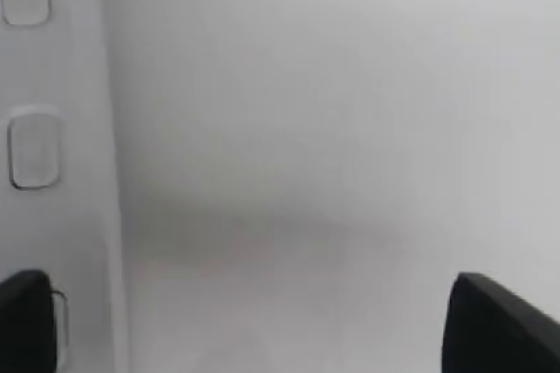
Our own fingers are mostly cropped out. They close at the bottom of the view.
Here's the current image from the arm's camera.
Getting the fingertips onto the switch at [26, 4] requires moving 0.055 meters to the left, 0.053 meters up and 0.071 meters forward.
